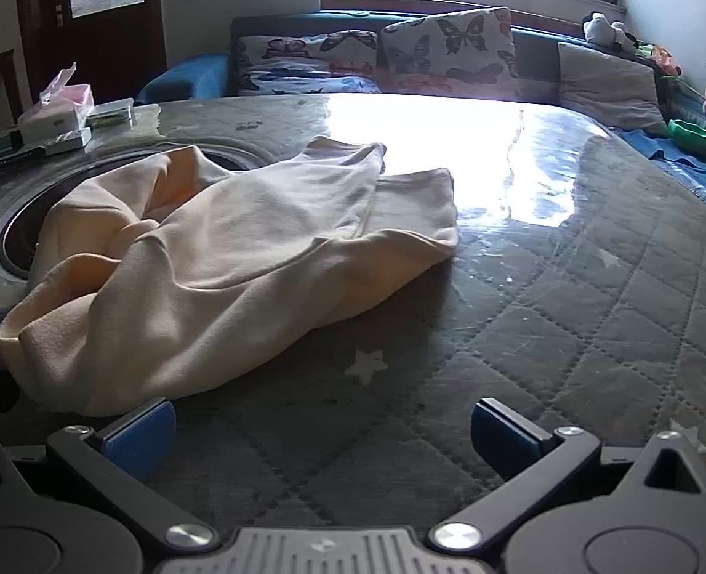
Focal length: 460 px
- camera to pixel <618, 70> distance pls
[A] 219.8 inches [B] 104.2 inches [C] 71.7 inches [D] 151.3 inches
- C
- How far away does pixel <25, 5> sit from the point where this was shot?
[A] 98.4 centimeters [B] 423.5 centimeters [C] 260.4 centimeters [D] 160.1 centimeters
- D
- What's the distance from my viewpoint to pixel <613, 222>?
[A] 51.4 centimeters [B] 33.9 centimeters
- B
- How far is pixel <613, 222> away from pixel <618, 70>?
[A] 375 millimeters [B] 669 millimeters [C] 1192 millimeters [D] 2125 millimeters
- D
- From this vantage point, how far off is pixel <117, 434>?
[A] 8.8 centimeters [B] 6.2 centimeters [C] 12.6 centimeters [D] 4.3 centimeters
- A
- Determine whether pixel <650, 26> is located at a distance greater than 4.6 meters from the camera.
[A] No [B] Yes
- A
